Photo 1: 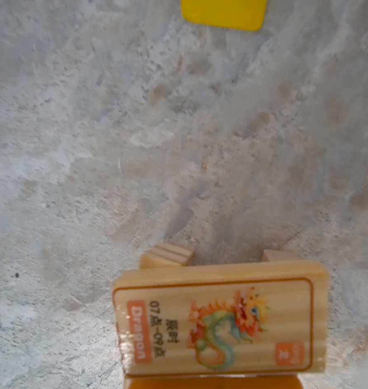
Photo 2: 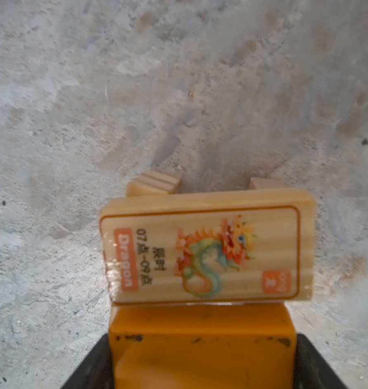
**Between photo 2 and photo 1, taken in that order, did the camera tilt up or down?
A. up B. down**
A.

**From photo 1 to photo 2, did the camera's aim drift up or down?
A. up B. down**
B.

